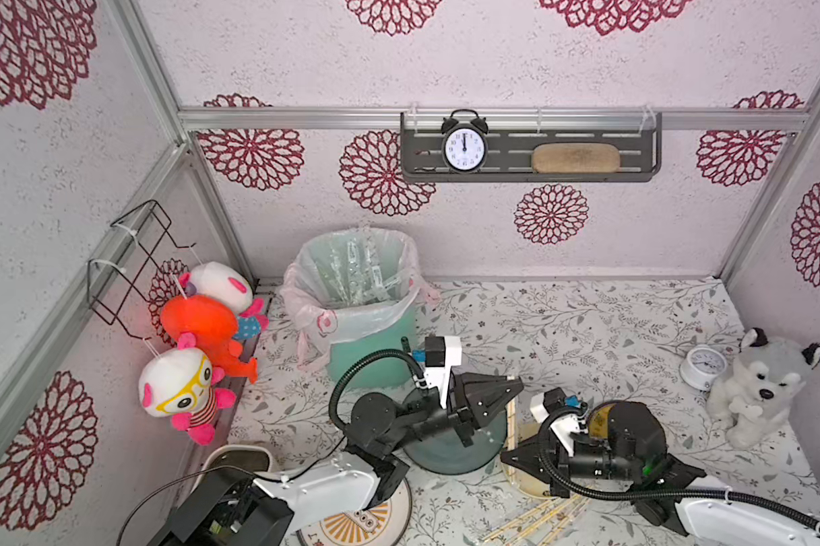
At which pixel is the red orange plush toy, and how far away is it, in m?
(224, 349), 0.982 m
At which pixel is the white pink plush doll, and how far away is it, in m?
(251, 314), 1.044 m
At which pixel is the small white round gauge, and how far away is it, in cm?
(702, 365), 103.1 cm
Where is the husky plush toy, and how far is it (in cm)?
(755, 396), 85.6 cm
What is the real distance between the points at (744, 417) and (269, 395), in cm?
92.4
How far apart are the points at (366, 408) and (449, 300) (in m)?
0.608
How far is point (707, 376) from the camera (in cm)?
101.4
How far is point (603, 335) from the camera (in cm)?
113.6
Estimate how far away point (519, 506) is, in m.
0.884
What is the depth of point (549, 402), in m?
0.678
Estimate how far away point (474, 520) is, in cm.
87.2
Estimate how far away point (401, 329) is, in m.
0.849
